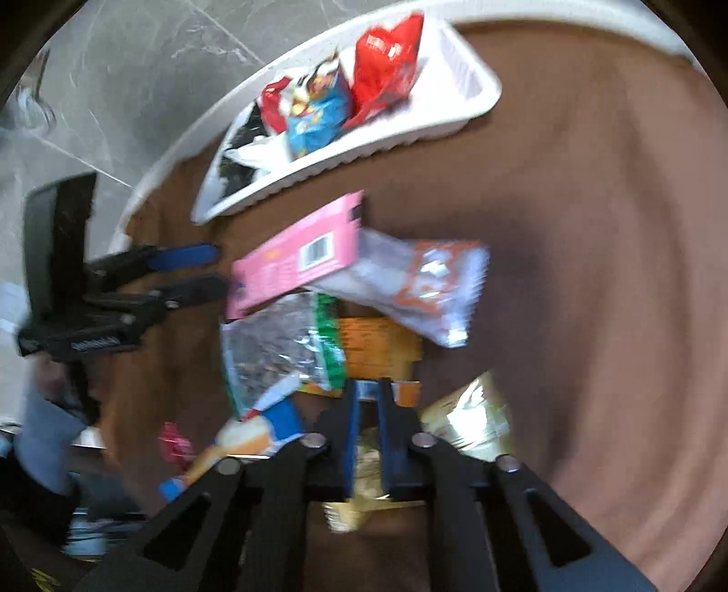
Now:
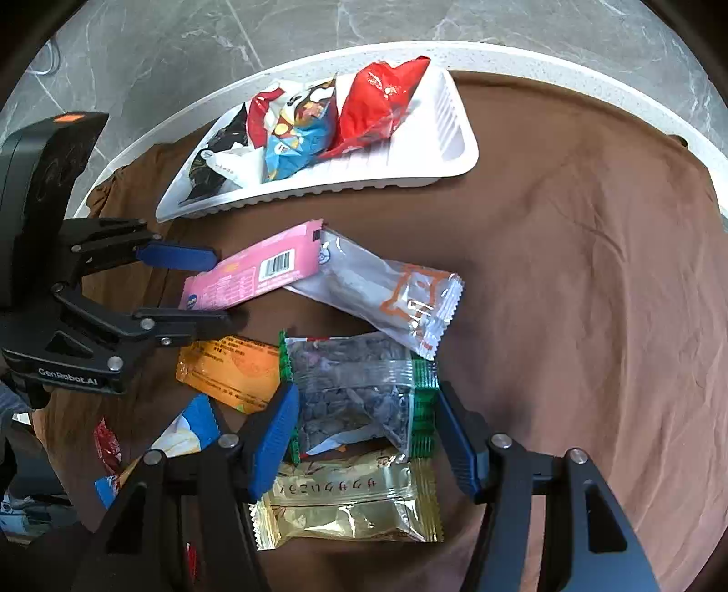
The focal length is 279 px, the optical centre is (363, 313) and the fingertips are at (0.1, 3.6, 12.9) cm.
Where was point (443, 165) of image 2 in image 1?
[467, 105]
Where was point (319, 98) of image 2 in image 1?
[326, 72]
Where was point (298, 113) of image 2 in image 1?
[310, 89]
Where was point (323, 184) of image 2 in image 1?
[352, 148]
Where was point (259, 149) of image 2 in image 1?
[281, 134]
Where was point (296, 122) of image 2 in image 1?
[311, 98]
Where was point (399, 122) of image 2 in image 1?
[413, 79]
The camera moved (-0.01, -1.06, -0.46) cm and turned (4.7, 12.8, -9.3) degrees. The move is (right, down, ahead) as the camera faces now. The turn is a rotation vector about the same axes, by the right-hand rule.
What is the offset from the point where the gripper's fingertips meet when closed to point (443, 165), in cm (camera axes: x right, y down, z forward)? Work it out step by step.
Same point in image 1: (467, 105)
Lens distortion: too large to triangulate
Depth by eye ≈ 13.3 cm
Right of the camera ≈ 4.4 cm
Down from the camera ≈ -8.2 cm
Offset = (right, down, depth) − fingertips = (4.4, -8.2, 13.3) − (0.1, 3.6, 12.9) = (4.3, -11.8, 0.4) cm
Between the fingers? no
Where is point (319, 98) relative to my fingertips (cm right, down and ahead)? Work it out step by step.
Same point in image 1: (326, 72)
Lens distortion: too large to triangulate
Depth by eye ≈ 14.4 cm
Right of the camera ≈ -2.9 cm
Down from the camera ≈ -14.4 cm
Offset = (right, down, depth) − fingertips = (-2.9, -14.4, 14.4) − (0.1, 3.6, 12.9) = (-3.0, -18.0, 1.5) cm
Between the fingers? no
